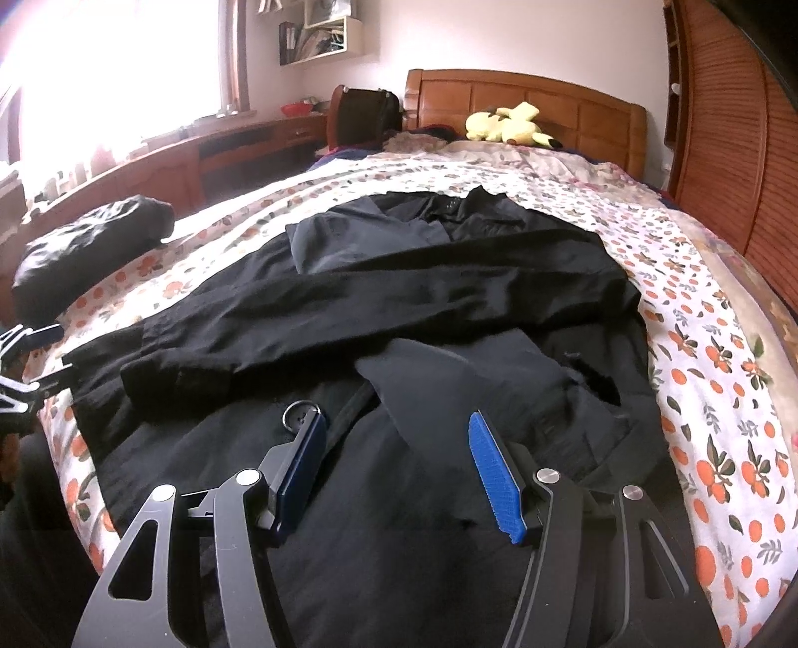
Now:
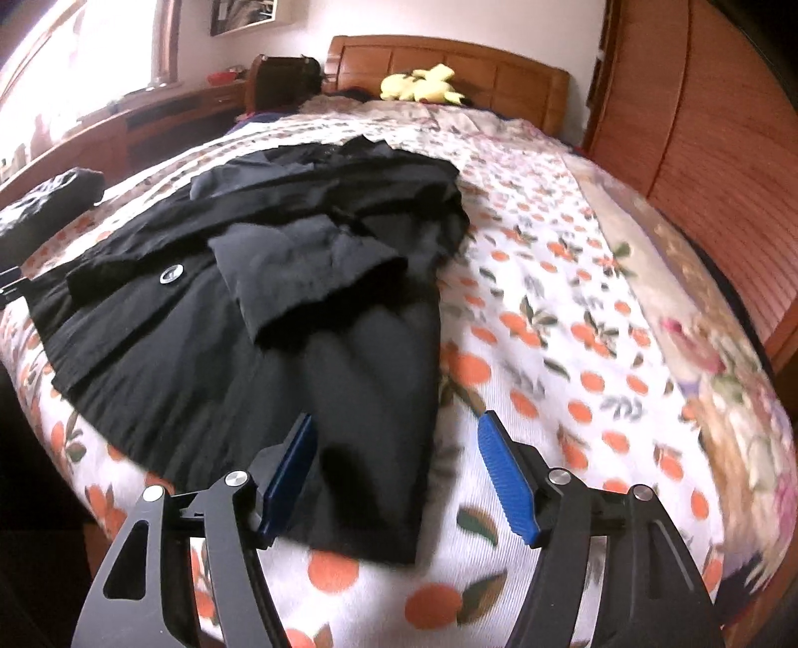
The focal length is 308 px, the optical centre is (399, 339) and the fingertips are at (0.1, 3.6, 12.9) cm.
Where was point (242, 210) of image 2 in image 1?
[394, 308]
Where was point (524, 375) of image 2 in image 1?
[722, 544]
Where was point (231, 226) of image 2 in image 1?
[392, 343]
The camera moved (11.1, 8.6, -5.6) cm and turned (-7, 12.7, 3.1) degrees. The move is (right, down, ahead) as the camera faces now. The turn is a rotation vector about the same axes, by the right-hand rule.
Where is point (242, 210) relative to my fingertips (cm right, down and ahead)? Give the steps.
In image 1: (394, 308)
Lens distortion: too large to triangulate
Depth ≈ 26.1 cm
Right of the camera ≈ -15.9 cm
Down from the camera ≈ -13.0 cm
From the fingertips = (right, down, depth) − fingertips = (-15.9, -13.0, 26.1) − (0.1, 3.6, 12.9) = (-16.0, -16.6, 13.2) cm
Between the fingers? no
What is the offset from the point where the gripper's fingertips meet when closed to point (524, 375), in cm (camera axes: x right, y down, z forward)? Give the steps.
In image 1: (722, 544)
Lens distortion: too large to triangulate
Depth ≈ 18.6 cm
Right of the camera ≈ 8.1 cm
Down from the camera ≈ 2.3 cm
From the fingertips = (right, down, depth) − fingertips = (8.1, 2.3, 18.6) − (0.1, 3.6, 12.9) = (8.0, -1.3, 5.7) cm
Between the fingers? no
